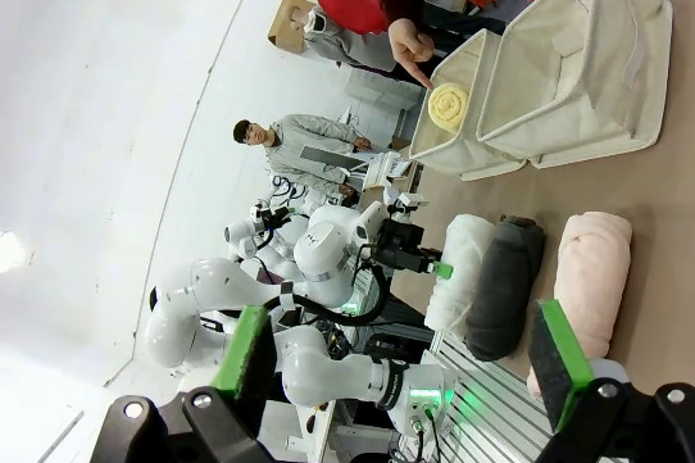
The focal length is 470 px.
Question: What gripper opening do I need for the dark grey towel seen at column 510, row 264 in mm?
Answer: A gripper closing on the dark grey towel seen at column 510, row 264 needs an opening of about 76 millimetres.

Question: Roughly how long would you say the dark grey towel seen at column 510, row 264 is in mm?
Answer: From one end to the other, the dark grey towel seen at column 510, row 264 is roughly 208 millimetres.

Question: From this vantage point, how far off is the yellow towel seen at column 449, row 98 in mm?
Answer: The distance between the camera and the yellow towel seen at column 449, row 98 comes out to 775 millimetres.

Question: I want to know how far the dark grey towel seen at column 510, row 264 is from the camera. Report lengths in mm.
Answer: The camera is separated from the dark grey towel seen at column 510, row 264 by 630 millimetres.

